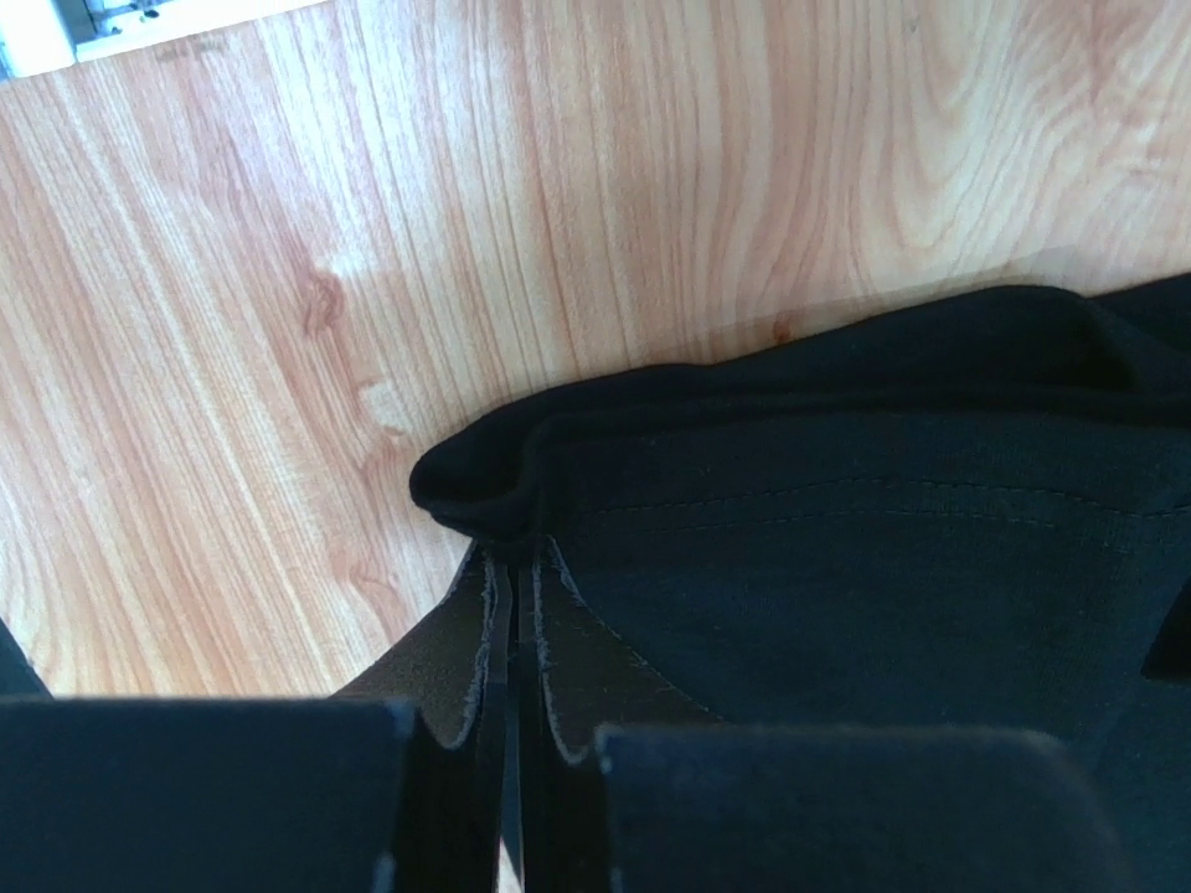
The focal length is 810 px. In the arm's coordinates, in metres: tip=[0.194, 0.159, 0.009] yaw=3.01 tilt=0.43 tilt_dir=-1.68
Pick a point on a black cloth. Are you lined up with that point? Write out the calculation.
Black cloth: pixel (931, 519)
Where the gripper would land: (516, 545)
Gap right in the image ≈ 0.071 m
Gap up in the image ≈ 0.013 m
Image right, in the arm's axes = (cos(yaw), sin(yaw)) = (cos(3.01), sin(3.01)) = (-0.991, 0.131)
Image up, in the arm's axes = (-sin(yaw), cos(yaw)) = (-0.131, -0.991)
Move = gap right × image right + gap up × image up = 0.071 × (-0.991, 0.131) + 0.013 × (-0.131, -0.991) = (-0.072, -0.004) m
Target = tip + move = (0.194, 0.159) + (-0.072, -0.004) = (0.122, 0.155) m
Length of the move = √((-0.072)² + (-0.004)²) = 0.072 m
Lined up (within 0.02 m)? 0.072 ≥ 0.02, so no
